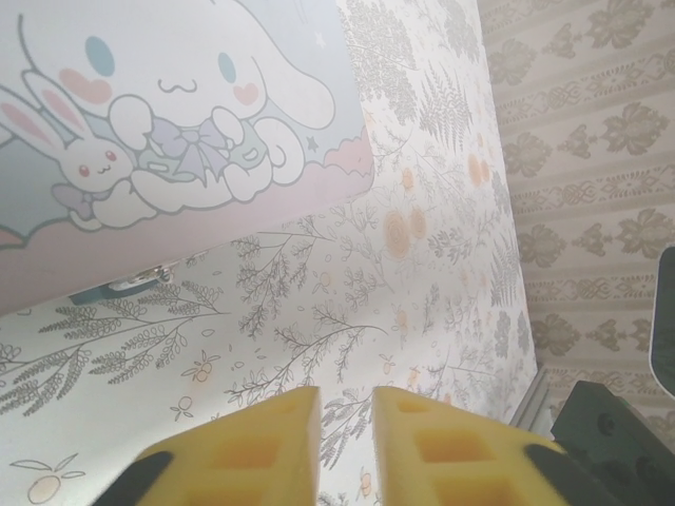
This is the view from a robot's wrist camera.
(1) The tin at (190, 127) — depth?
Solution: 102mm
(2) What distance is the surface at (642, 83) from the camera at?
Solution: 526mm
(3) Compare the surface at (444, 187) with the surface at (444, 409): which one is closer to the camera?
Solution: The surface at (444, 409)
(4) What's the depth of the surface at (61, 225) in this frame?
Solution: 78mm
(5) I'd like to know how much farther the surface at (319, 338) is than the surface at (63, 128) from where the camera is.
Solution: 162mm
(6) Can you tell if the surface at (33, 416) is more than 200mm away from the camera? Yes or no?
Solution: No
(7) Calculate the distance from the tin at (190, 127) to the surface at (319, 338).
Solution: 163mm
